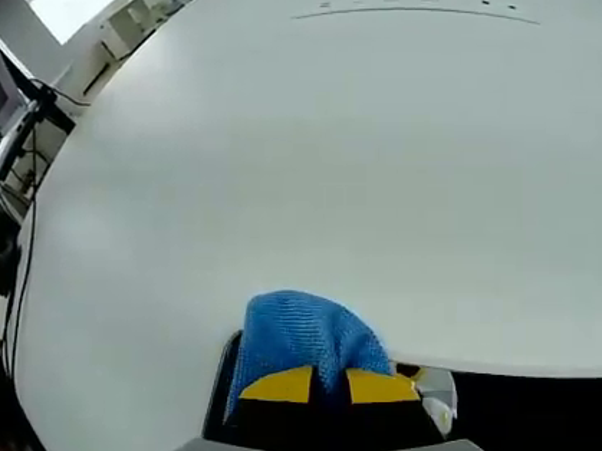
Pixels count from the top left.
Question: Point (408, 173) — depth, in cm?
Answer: 17.2 cm

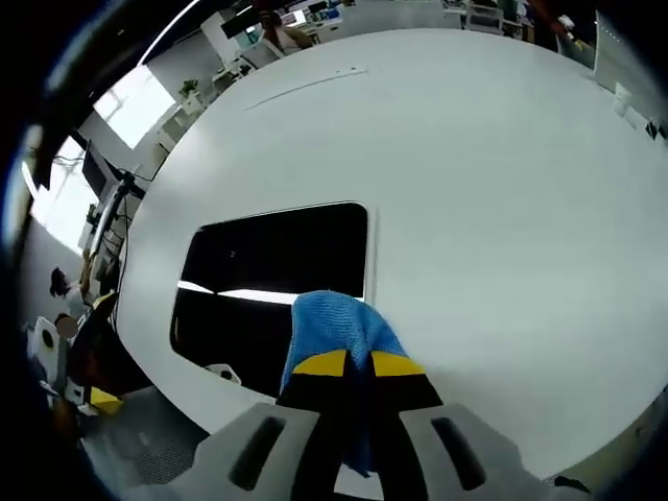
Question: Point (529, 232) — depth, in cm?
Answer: 12.5 cm

